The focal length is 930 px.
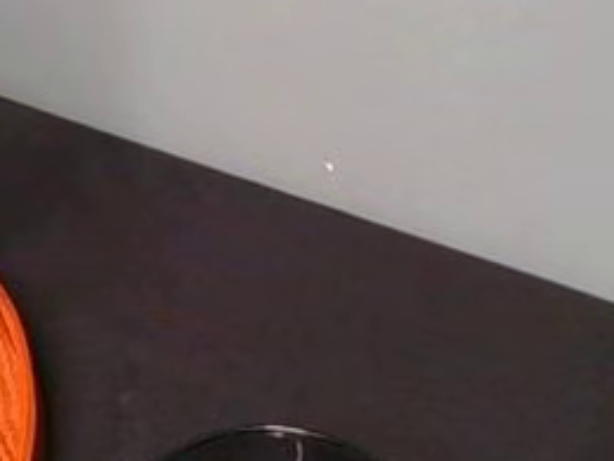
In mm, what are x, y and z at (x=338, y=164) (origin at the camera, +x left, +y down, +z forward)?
(-13, -29, 412)

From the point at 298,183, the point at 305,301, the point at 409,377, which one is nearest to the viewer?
the point at 409,377

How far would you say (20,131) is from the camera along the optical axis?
479 mm

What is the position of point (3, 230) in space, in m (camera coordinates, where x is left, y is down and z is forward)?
(0.133, 0.000, 0.400)

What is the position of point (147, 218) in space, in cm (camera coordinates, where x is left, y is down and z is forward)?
(7.1, -0.5, 40.8)

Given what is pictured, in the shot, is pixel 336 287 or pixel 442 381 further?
pixel 336 287

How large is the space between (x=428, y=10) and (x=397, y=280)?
0.337ft

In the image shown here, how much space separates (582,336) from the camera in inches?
13.35

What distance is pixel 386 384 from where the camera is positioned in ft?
1.045

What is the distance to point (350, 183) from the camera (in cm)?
41.2

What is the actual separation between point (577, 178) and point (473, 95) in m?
0.050

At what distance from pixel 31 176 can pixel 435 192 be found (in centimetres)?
19.2

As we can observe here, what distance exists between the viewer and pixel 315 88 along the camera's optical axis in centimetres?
39.9

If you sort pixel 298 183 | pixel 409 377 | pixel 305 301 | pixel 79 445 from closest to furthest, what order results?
1. pixel 79 445
2. pixel 409 377
3. pixel 305 301
4. pixel 298 183

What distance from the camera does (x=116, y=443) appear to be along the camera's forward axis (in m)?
0.295

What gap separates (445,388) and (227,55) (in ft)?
0.608

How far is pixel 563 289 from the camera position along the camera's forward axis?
36.2cm

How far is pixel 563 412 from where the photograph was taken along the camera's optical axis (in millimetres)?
306

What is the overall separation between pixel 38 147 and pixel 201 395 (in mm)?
205

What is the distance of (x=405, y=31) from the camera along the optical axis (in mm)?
363

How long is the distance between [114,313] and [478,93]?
0.529 feet

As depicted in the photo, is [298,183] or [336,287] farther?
[298,183]

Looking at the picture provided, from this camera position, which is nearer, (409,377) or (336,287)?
(409,377)
